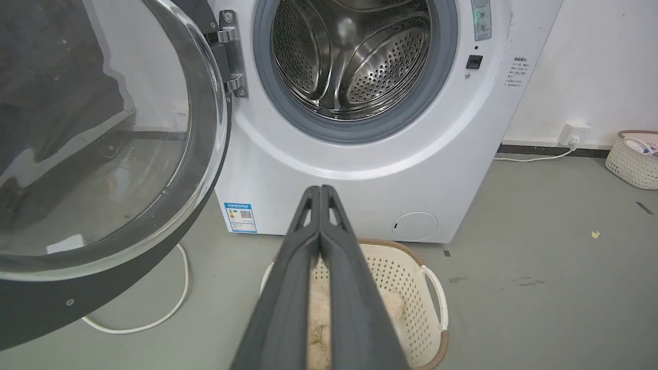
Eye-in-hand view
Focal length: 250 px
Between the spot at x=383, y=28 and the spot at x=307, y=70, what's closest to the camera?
the spot at x=383, y=28

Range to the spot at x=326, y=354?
42.3 centimeters

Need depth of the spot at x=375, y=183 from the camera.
55.7 centimeters

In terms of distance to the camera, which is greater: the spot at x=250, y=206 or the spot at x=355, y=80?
the spot at x=355, y=80

